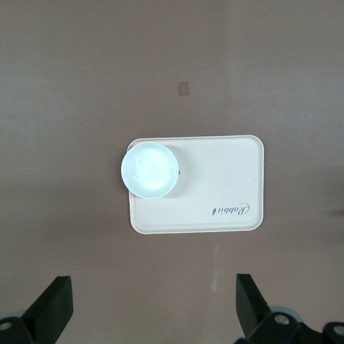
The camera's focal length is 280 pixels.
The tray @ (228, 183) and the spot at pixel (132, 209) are 0.228 m apart.
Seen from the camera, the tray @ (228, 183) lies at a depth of 0.633 m.
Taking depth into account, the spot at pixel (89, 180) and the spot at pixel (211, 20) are 0.439 m apart.
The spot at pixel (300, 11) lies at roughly 0.588 m from the camera.
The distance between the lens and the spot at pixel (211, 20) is 0.590 m.
